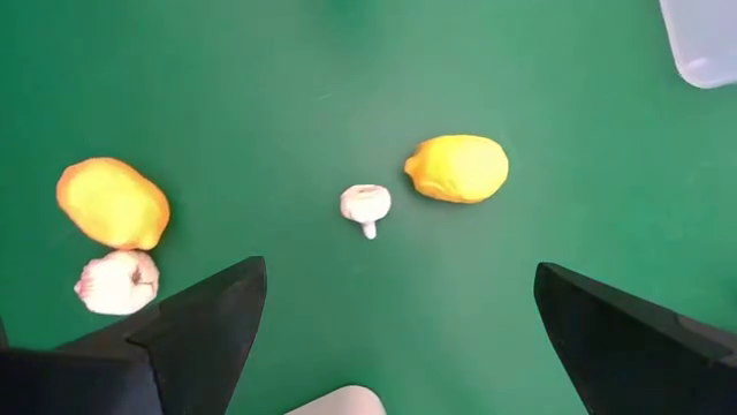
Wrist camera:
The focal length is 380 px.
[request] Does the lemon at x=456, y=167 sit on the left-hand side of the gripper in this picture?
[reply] nope
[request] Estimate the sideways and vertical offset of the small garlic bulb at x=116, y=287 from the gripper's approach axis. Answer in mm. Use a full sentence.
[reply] The sideways and vertical offset from the gripper's axis to the small garlic bulb at x=116, y=287 is 179 mm left and 79 mm down.
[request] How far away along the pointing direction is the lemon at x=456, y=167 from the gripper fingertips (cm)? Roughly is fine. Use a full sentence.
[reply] Moving straight along its axis, the tool tip reaches the level of the lemon at x=456, y=167 after 14 cm.
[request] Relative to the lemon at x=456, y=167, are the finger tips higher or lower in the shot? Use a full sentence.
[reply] The finger tips are lower in the shot.
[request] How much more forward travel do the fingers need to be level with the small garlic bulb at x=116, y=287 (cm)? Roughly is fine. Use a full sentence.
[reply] To be level with the small garlic bulb at x=116, y=287, the gripper must still advance 12 cm.
